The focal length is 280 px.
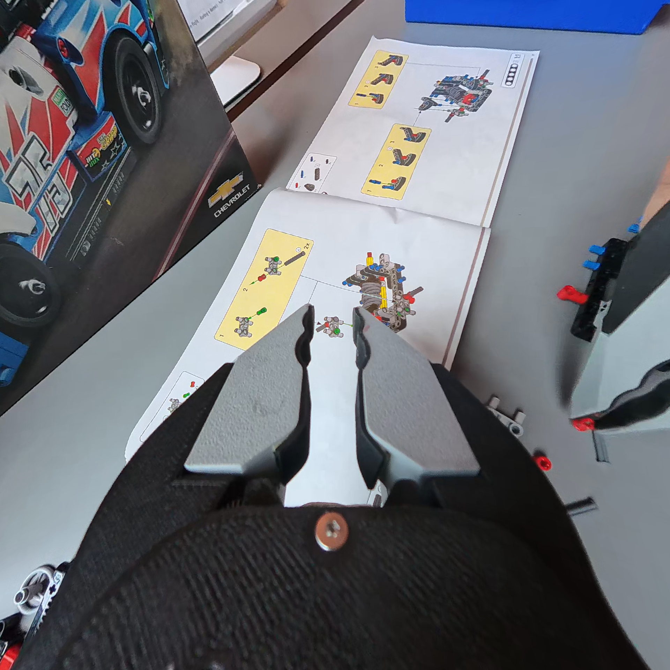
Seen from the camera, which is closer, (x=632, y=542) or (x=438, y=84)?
(x=632, y=542)

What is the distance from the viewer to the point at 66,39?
14.8 centimetres

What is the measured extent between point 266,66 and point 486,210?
0.364m

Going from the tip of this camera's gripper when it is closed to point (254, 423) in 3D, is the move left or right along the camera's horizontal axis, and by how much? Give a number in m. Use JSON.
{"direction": "left", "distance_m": 0.021}

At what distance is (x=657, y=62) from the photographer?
0.282 m

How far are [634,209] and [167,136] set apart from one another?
365 millimetres

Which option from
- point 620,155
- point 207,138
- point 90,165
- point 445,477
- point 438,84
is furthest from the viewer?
point 438,84

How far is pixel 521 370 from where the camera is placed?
0.191 metres

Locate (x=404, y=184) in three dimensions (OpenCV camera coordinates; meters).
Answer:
(0.064, -0.140, 0.261)

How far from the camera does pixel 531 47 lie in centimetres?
31.6

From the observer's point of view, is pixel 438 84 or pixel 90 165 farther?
pixel 438 84

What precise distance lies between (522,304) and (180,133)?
0.284m

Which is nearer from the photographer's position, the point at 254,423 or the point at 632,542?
the point at 254,423

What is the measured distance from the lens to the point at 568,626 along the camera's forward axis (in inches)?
1.58

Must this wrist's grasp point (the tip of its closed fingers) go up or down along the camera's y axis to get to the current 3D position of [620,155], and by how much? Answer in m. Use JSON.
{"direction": "up", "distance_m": 0.142}

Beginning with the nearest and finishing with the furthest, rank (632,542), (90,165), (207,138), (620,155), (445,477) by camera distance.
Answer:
(445,477)
(632,542)
(90,165)
(207,138)
(620,155)

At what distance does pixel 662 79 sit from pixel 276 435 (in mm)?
474

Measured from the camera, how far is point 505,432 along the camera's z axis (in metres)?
0.072

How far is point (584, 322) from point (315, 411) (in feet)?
0.624

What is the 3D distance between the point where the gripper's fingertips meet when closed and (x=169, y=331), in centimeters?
16.4

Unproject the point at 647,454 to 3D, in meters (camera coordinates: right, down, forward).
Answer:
(0.182, 0.070, 0.164)

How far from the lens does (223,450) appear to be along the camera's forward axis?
67 millimetres

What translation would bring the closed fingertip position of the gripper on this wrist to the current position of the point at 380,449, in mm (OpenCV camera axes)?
(11, 43, -84)

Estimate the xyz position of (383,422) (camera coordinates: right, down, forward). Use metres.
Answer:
(0.013, 0.023, 0.074)

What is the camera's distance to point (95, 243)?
20.9 cm

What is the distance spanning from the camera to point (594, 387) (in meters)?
0.143

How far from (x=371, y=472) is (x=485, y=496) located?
0.027 m
